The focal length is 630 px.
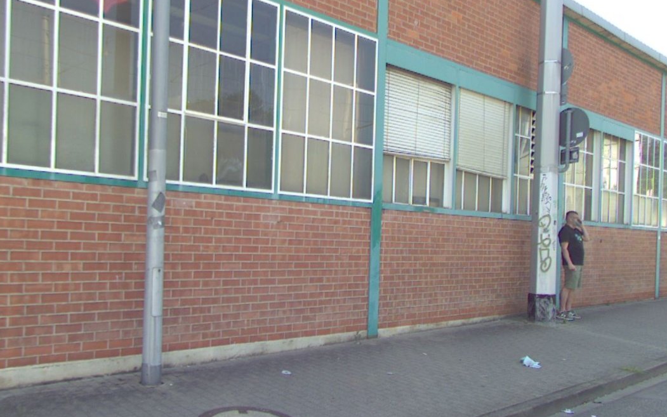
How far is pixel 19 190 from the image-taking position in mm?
4768

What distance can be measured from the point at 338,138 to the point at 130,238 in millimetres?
2916

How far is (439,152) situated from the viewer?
9008 mm

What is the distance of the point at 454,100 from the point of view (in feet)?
30.5

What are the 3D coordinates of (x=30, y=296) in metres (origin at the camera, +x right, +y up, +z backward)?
(-2.43, -0.67, -4.80)

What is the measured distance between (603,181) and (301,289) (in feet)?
33.5

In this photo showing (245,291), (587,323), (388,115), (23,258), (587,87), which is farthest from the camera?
(587,87)

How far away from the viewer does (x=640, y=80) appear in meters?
14.2

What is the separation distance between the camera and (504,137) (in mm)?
10284

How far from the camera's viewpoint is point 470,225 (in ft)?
31.1

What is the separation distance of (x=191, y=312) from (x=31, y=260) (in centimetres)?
164

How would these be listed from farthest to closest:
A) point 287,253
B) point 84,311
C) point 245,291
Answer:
1. point 287,253
2. point 245,291
3. point 84,311

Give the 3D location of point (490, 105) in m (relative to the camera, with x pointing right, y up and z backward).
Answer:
(2.35, 1.49, -9.98)

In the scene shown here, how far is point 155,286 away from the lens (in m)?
5.20

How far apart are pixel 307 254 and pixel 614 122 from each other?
28.4ft

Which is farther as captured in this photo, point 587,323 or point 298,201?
point 587,323

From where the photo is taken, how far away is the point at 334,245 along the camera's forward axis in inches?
292

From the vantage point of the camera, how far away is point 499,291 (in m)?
10.1

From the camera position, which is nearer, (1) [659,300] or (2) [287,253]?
(2) [287,253]

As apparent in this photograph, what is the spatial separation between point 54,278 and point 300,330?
2.89 m

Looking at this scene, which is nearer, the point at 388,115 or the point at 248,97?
the point at 248,97

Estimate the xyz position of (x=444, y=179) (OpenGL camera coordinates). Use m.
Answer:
(1.57, 0.38, -9.33)

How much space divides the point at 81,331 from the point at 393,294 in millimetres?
4216
